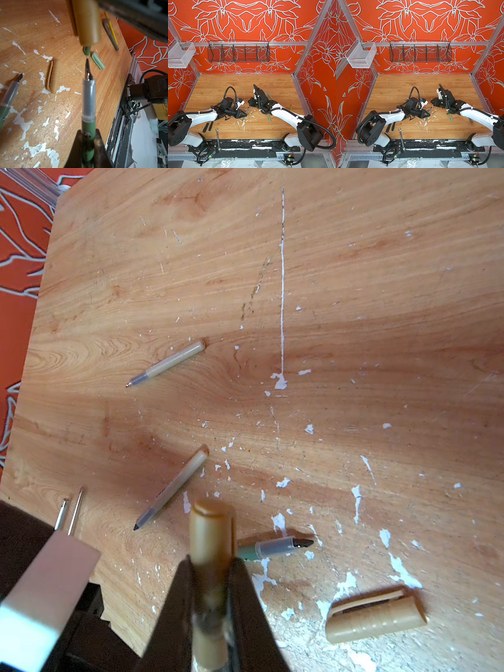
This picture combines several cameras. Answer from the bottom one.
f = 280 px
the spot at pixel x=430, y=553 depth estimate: 7.2 in.
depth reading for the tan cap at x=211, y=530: 3.4 in.
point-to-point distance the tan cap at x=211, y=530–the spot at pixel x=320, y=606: 6.4 in.
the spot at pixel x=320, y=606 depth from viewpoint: 8.1 in.
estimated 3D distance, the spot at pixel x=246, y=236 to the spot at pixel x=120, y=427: 9.8 in.
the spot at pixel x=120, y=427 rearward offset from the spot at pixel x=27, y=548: 9.8 in.
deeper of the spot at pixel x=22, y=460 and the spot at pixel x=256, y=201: The spot at pixel x=22, y=460.
